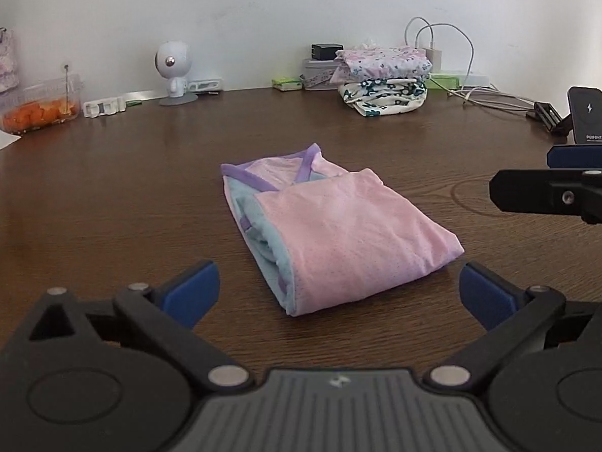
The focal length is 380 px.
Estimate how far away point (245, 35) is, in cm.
79.9
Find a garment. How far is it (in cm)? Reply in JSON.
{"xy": [379, 96], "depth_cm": 64.7}
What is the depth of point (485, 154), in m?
0.46
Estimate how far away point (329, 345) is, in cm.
19.8
